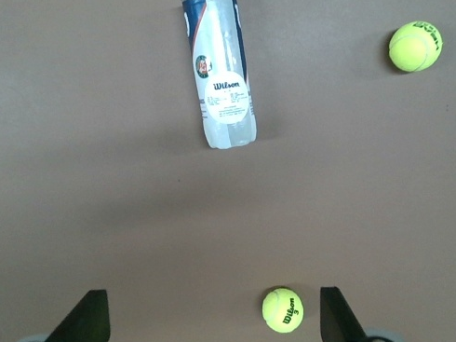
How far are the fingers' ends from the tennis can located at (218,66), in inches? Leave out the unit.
14.2

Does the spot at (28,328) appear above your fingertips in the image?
no

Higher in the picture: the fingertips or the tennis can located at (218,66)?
the tennis can located at (218,66)

